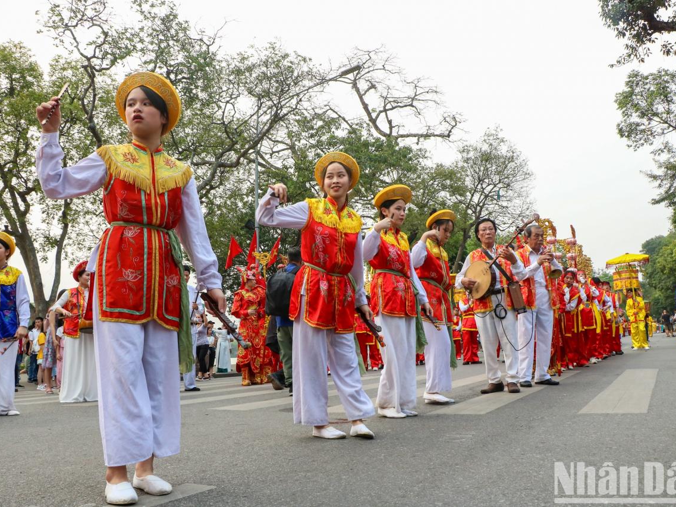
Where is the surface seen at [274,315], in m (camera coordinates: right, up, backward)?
(-0.93, -0.91, -9.47)

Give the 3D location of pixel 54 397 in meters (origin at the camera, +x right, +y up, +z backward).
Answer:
(-4.87, -2.48, -11.00)

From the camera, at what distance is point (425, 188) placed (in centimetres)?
3265

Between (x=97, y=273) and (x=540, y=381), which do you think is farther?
(x=540, y=381)

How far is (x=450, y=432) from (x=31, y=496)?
9.51 feet

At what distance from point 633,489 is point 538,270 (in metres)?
6.15

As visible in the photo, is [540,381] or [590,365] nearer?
[540,381]

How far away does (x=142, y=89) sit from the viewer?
3520 millimetres

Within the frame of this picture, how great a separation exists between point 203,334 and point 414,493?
446 inches

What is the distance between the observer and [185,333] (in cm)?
351

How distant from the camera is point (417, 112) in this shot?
32.5 metres

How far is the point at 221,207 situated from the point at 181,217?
24.7 metres

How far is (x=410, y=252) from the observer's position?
21.9 feet

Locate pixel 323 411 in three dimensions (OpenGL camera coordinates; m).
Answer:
(-0.11, -1.18, -4.79)

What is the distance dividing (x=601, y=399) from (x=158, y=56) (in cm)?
1710

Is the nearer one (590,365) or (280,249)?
(590,365)

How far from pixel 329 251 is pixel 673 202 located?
33220mm

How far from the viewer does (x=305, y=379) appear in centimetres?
482

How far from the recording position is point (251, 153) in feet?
105

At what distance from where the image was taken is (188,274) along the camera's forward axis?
10.9 metres

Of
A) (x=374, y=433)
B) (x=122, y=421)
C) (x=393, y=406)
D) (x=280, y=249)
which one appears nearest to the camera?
(x=122, y=421)

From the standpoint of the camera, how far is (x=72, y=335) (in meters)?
10.1

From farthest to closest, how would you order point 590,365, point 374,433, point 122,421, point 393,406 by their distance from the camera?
point 590,365 > point 393,406 > point 374,433 > point 122,421
